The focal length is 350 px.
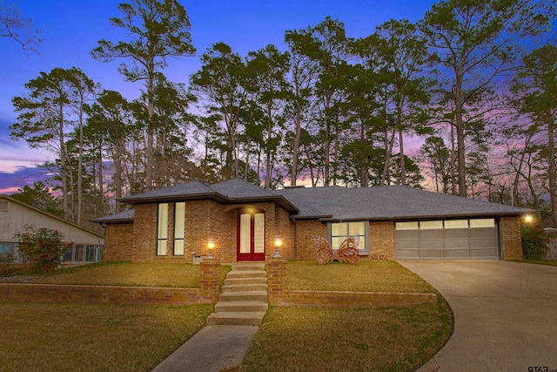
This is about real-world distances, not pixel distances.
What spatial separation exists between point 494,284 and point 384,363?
6187 millimetres

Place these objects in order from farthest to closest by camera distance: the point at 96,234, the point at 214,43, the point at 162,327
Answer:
the point at 214,43 → the point at 96,234 → the point at 162,327

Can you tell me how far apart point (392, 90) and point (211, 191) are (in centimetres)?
2277

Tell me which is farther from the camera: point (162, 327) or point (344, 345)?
point (162, 327)

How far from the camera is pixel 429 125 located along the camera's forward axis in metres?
25.8

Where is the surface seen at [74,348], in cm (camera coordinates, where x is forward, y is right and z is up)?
(584, -337, -269)

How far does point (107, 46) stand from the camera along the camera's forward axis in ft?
82.7

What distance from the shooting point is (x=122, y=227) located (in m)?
17.7

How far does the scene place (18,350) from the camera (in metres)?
5.81

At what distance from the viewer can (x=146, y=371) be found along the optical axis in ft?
16.6

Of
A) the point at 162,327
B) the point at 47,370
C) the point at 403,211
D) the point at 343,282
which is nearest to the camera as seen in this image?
the point at 47,370

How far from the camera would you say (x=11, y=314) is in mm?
8047

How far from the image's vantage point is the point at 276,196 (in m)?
14.2

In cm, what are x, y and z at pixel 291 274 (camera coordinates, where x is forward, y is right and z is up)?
(1090, 42, -274)

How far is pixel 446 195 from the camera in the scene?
62.1 feet

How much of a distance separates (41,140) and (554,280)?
35.0 m

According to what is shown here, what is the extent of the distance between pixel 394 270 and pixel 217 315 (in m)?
6.75

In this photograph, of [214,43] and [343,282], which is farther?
[214,43]

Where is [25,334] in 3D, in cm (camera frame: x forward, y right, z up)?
(660, -472, -278)

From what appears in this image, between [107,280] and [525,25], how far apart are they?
25.4 metres

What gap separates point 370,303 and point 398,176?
1186 inches

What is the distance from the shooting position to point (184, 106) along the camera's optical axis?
105 feet
